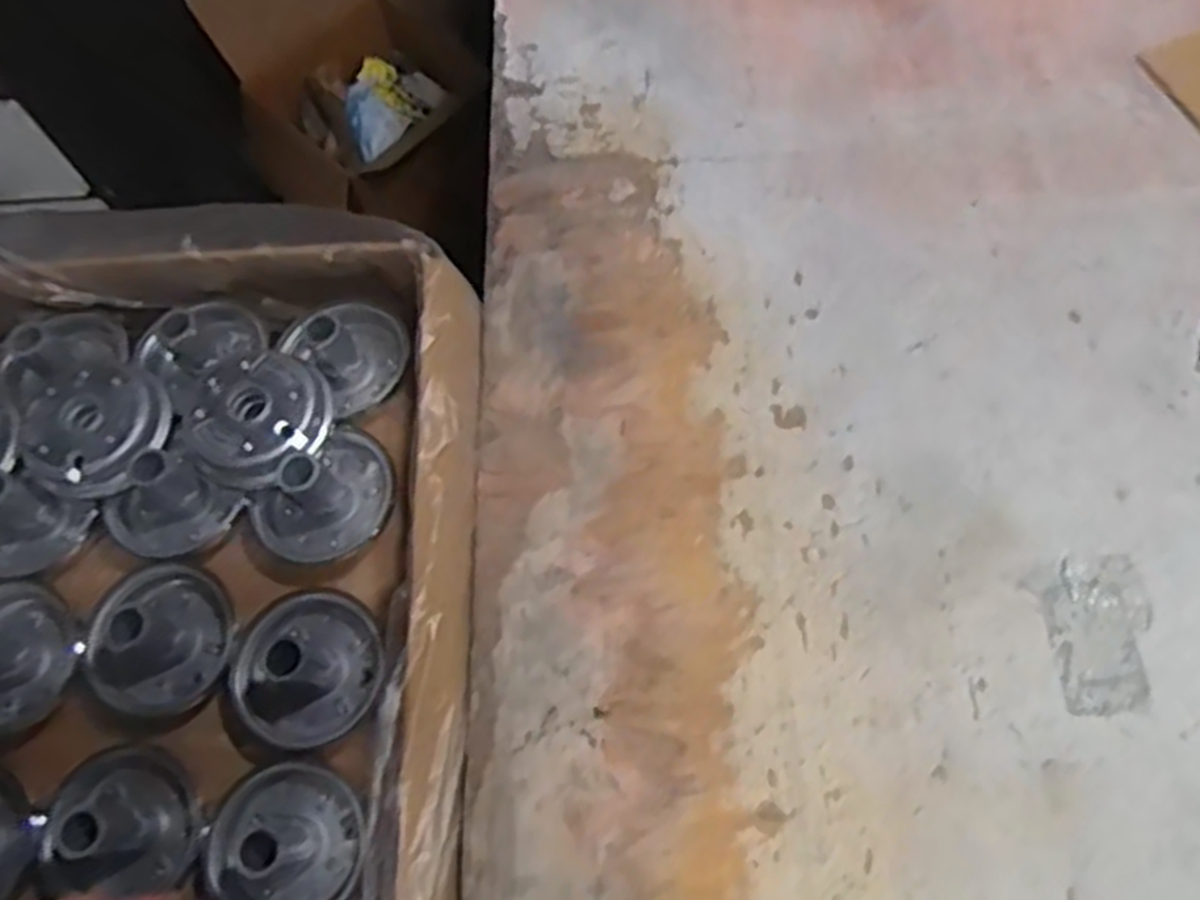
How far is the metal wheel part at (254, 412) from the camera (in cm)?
59.3
